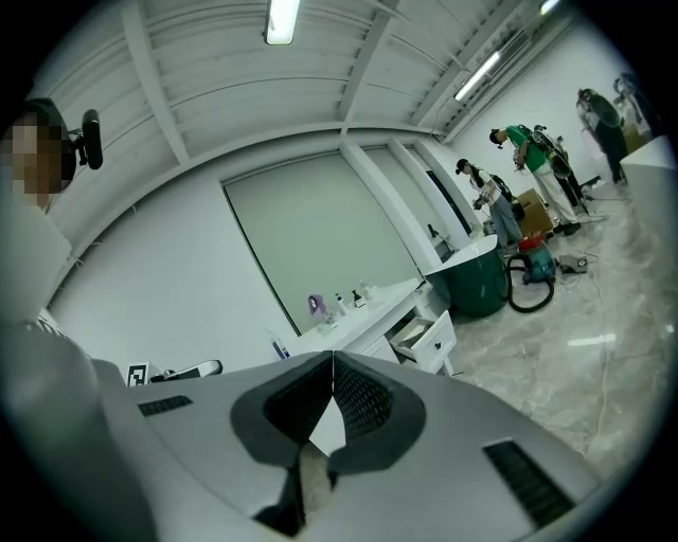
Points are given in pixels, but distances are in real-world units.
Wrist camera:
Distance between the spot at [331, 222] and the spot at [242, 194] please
They're about 3.2 feet apart.

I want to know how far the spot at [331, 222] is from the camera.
It's roughly 5.3 feet from the lens.

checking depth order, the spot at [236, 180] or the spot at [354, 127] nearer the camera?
Going with the spot at [236, 180].

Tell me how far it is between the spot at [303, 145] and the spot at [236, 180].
roughly 2.8 feet

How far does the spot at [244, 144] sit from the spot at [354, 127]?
Best guess: 4.8 feet.

